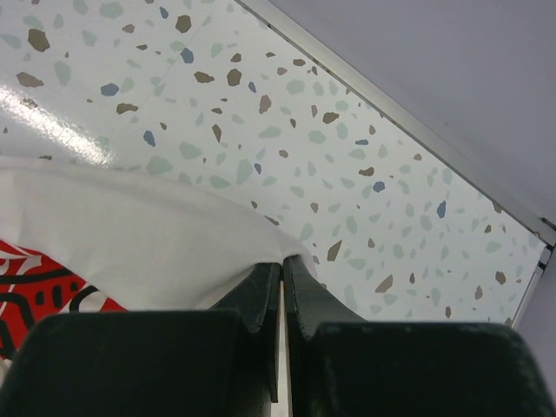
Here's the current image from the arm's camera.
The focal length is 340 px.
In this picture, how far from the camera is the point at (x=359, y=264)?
It's roughly 38.1 centimetres from the lens.
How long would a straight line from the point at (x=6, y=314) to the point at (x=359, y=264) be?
32.9 centimetres or so.
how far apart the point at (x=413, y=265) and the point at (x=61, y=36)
Roughly 42.9 centimetres.
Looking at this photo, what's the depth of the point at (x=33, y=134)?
Approximately 30.0 centimetres.
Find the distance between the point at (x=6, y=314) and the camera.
I'd estimate 27.6 centimetres.
